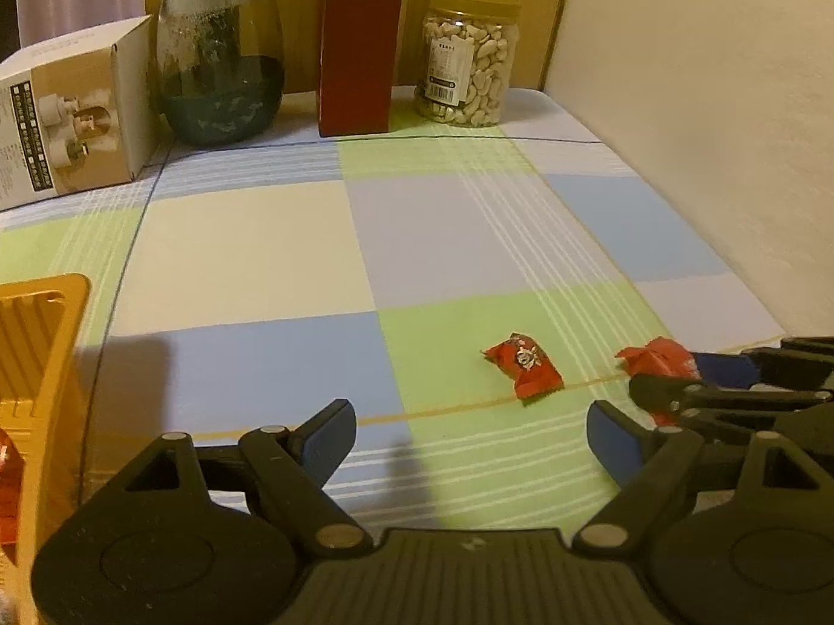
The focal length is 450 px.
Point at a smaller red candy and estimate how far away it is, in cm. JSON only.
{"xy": [524, 365], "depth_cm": 22.2}
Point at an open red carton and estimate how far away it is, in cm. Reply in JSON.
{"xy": [357, 54], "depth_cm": 34.5}
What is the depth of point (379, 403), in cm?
21.2
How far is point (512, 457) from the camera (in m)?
0.202
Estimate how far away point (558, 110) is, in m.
0.531
